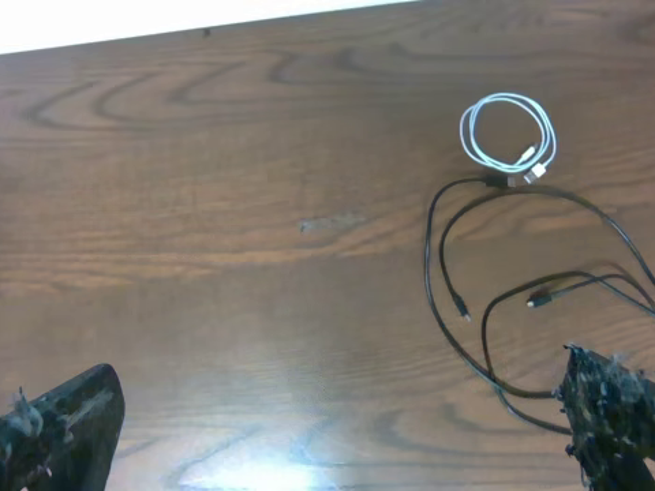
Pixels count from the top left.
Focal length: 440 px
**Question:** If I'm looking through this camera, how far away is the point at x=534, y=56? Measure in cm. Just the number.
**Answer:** 59.2

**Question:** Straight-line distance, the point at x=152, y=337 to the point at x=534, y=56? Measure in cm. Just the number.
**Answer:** 61.0

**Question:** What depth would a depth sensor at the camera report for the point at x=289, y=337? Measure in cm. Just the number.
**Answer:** 51.5

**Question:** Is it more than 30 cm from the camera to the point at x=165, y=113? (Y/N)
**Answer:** Y

